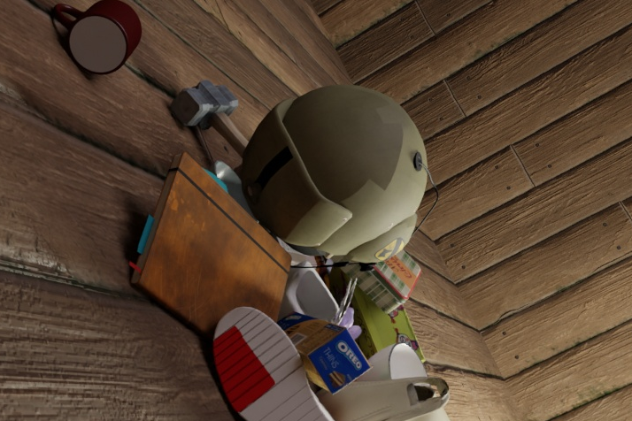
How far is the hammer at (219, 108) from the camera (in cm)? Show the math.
Edges: (181, 90), (326, 255)
Physical size parallel to the image plane ≈ 32.2 cm
Size in pixels = √((326 - 181)² + (255 - 90)²) = 220 px
Focal length ≈ 810 px
Distance from the camera = focal length × physical size / size in pixels = 810 × 32.2 / 220 = 118.6 cm
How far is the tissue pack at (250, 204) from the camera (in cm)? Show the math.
Edges: (220, 169), (310, 266)
Physical size parallel to the image plane ≈ 20.1 cm
Size in pixels = √((310 - 220)² + (266 - 169)²) = 132 px
Distance from the camera = focal length × physical size / size in pixels = 810 × 20.1 / 132 = 123.3 cm
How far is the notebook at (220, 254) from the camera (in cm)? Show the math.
Edges: (148, 216), (279, 311)
Physical size parallel to the image plane ≈ 18.2 cm
Size in pixels = √((279 - 148)² + (311 - 216)²) = 162 px
Distance from the camera = focal length × physical size / size in pixels = 810 × 18.2 / 162 = 91.0 cm
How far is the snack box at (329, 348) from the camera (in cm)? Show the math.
Edges: (295, 312), (341, 389)
Physical size parallel to the image plane ≈ 10.5 cm
Size in pixels = √((341 - 295)² + (389 - 312)²) = 90 px
Distance from the camera = focal length × physical size / size in pixels = 810 × 10.5 / 90 = 94.5 cm
